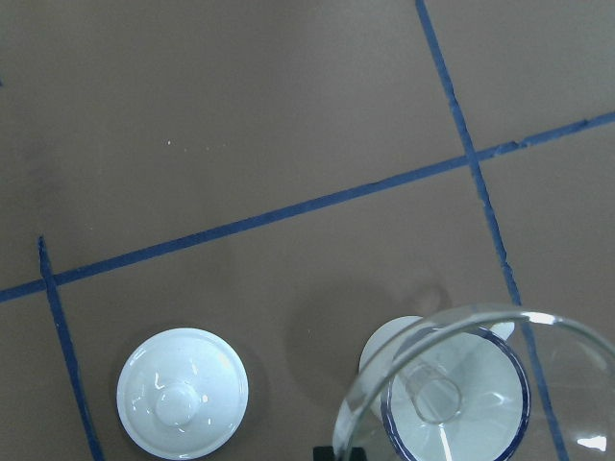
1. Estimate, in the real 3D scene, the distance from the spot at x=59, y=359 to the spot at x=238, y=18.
13.6 inches
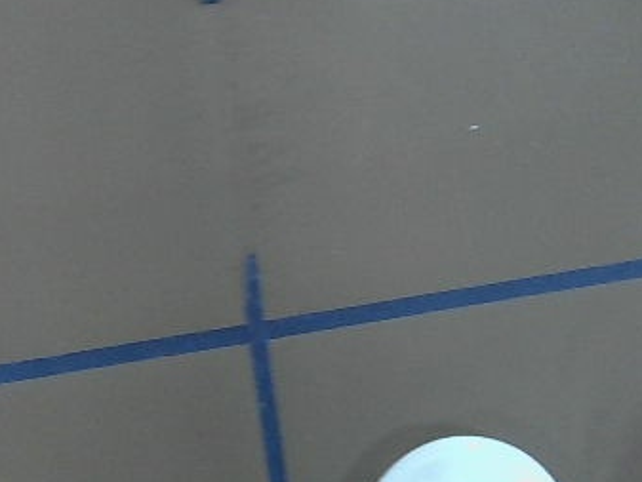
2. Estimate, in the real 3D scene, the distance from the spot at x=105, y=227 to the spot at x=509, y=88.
8.9 inches
